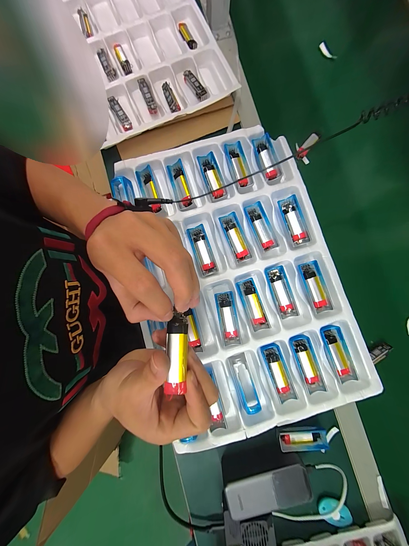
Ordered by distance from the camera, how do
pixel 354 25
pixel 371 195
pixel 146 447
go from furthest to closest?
1. pixel 146 447
2. pixel 371 195
3. pixel 354 25

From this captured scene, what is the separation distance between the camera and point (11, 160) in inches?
8.83

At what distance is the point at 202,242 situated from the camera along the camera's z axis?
0.30 m

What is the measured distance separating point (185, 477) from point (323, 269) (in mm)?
438

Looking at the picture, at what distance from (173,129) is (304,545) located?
2.575 ft

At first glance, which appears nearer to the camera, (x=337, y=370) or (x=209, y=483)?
(x=337, y=370)

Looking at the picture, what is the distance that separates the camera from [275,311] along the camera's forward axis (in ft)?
0.96

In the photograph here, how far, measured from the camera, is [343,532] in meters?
0.30

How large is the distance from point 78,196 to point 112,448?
0.96 metres

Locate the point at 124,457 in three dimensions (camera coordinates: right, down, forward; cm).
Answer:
(-42.0, 97.0, 99.5)

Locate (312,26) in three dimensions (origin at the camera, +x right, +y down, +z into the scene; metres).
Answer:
(0.394, -0.902, 0.691)

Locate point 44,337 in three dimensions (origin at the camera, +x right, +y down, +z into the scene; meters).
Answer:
(-0.174, 0.071, 0.206)

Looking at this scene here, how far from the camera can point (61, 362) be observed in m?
0.22

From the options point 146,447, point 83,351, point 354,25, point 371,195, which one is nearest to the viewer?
point 83,351

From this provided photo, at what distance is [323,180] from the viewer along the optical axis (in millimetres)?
934

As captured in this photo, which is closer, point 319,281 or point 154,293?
point 154,293

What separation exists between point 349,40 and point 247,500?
51.84 inches

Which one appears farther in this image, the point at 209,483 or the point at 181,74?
the point at 181,74

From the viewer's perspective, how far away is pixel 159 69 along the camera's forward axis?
382 mm

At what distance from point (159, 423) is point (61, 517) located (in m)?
0.72

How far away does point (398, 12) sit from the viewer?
1.825 feet

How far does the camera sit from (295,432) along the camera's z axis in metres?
0.32

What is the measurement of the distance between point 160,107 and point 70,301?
0.40m
